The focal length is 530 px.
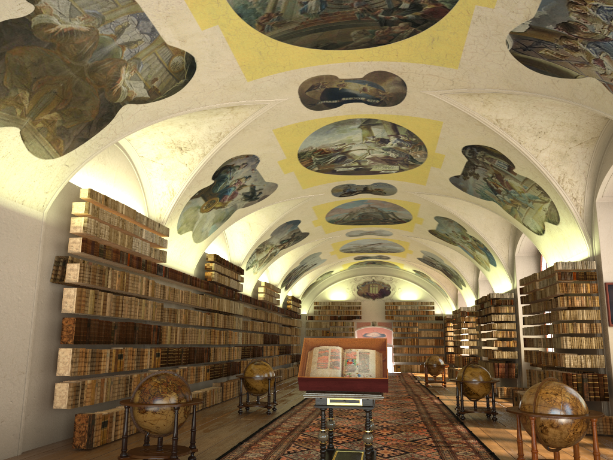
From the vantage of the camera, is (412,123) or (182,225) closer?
(412,123)

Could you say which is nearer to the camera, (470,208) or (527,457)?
(527,457)

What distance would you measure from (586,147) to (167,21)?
30.9 feet

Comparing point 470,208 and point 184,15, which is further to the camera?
point 470,208

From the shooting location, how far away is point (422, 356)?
36.3 meters

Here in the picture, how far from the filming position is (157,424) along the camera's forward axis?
26.1 feet

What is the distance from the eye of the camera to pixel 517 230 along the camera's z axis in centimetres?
1971

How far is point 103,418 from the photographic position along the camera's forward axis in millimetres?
9721

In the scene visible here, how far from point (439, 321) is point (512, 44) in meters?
30.3

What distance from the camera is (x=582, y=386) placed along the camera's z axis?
11807 mm

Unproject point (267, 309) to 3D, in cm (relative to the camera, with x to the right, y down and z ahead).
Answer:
(-198, 351, 2686)

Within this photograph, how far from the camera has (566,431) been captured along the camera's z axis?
710 cm

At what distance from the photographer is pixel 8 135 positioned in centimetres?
825

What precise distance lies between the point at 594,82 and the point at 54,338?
10.6 m

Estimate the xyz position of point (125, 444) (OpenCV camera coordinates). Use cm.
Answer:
(-269, 303, 790)

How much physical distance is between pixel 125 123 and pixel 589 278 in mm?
10716

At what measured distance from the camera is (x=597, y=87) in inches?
348

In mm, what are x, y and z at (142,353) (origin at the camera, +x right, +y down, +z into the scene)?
(-3800, 2599, 12274)

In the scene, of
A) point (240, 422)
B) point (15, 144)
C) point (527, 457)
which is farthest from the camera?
point (240, 422)

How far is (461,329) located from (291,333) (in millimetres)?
10360

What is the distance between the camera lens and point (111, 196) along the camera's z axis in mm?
12295

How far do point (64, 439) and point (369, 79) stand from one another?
31.5 feet

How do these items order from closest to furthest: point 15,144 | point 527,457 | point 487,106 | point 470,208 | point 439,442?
point 15,144
point 527,457
point 439,442
point 487,106
point 470,208
